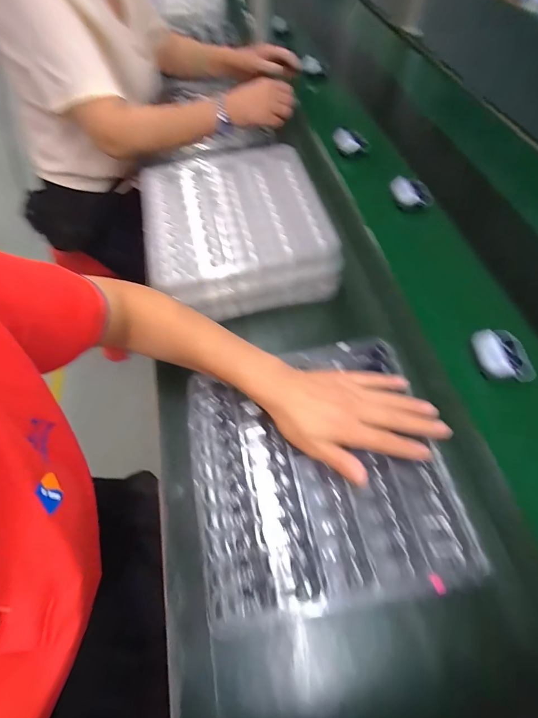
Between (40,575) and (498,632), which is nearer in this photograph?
(40,575)

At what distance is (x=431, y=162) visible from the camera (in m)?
1.049

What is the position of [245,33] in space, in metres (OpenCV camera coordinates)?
(-0.070, -0.990, 1.013)

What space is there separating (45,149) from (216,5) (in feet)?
2.541

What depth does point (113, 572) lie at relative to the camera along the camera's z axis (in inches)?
17.15

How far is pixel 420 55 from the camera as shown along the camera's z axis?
38.18 inches

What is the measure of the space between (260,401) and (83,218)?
2.464 ft

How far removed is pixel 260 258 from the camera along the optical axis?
47.2 centimetres

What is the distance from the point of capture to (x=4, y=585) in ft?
0.686

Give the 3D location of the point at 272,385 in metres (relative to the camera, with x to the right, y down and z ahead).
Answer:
(0.003, 0.026, 0.363)

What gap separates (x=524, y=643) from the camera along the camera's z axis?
318mm

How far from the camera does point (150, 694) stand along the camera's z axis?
1.269ft

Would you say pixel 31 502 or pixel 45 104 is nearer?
pixel 31 502

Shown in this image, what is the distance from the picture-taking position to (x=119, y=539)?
1.519 ft

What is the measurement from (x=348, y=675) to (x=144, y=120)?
0.840 m

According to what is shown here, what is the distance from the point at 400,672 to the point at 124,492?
15.73 inches

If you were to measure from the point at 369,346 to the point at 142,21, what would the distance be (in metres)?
0.813

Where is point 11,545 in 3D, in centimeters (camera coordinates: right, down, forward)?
(-15.8, 11.4, 21.3)

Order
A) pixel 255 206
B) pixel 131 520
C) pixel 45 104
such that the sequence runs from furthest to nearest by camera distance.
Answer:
pixel 45 104 → pixel 255 206 → pixel 131 520

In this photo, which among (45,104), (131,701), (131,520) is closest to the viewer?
(131,701)

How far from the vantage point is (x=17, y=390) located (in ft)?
0.736

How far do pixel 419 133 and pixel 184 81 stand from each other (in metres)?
0.678
